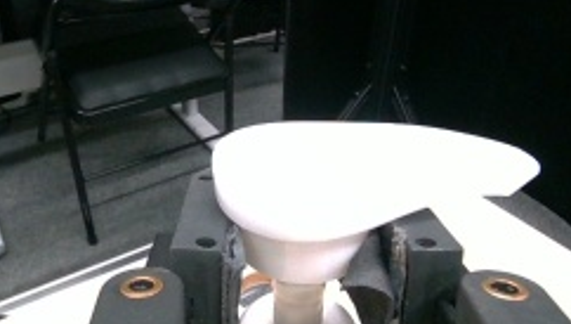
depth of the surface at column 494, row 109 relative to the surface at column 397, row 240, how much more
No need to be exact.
126 cm.
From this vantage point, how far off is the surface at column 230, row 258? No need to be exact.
8 cm.
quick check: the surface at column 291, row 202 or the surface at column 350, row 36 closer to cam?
The surface at column 291, row 202.
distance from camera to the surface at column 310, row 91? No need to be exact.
145 cm.
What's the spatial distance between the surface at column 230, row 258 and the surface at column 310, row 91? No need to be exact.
139 cm.
